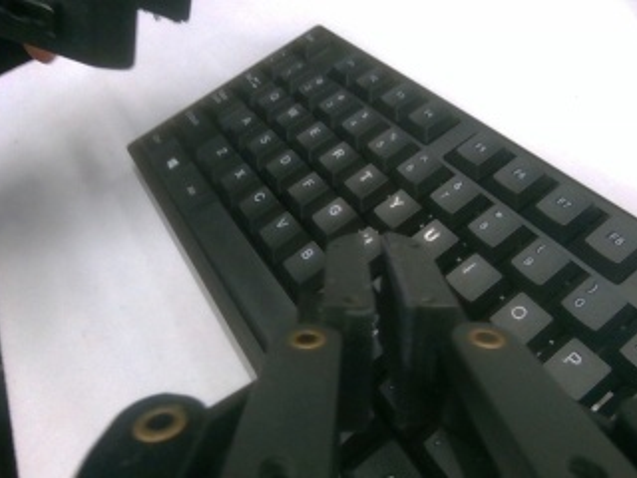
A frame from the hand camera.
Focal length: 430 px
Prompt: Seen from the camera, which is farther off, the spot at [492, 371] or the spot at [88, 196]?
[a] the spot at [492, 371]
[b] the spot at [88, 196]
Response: b

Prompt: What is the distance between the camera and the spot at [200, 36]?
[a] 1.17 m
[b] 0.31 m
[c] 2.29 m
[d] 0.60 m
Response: b

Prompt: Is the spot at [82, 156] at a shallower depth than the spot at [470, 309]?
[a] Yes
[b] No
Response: b

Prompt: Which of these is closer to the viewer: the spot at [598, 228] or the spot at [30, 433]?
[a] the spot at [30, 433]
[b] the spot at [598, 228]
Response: b

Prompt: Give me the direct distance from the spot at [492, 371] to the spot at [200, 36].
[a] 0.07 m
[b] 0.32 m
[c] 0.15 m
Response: b

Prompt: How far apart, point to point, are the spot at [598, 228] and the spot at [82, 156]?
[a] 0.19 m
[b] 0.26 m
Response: b

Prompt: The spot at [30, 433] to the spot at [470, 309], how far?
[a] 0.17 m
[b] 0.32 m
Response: a

